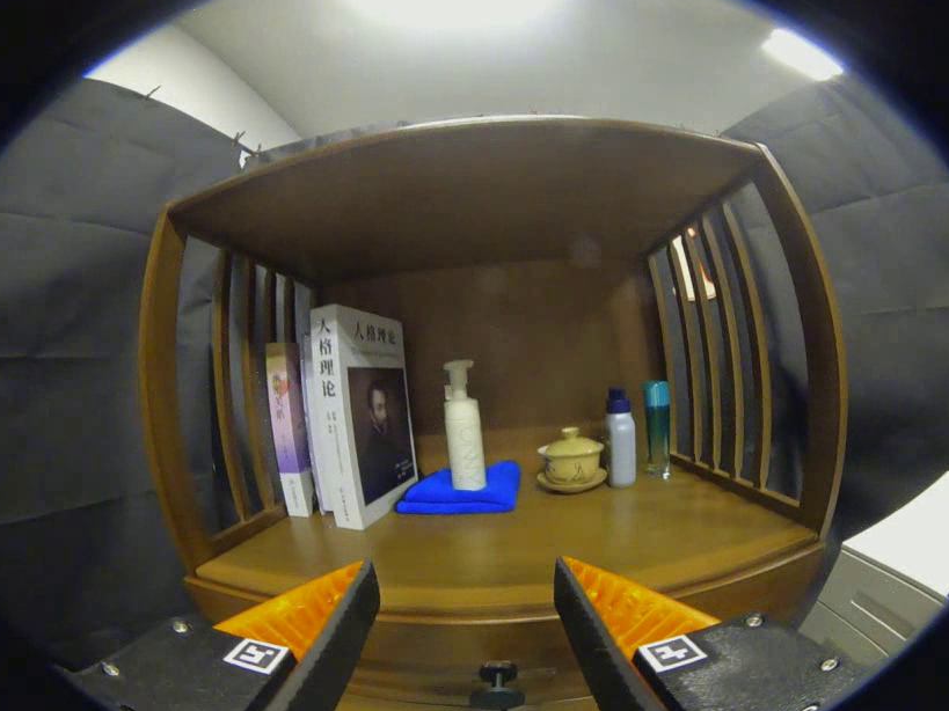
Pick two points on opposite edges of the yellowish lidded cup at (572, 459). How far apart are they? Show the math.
Actual size ≈ 7.2 cm
Edges: (542, 463), (602, 456)
Apparent size = √((602 - 542)² + (463 - 456)²) = 60 px
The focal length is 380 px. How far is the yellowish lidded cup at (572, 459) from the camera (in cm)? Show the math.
Distance = focal length × actual size / apparent size = 380 × 7.2 / 60 = 45.6 cm
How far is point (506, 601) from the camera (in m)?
0.222
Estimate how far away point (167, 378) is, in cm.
25.6
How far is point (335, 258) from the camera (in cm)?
45.1
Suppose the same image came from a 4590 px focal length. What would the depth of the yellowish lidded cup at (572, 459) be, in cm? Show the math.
Distance = focal length × actual size / apparent size = 4590 × 7.2 / 60 = 550.8 cm
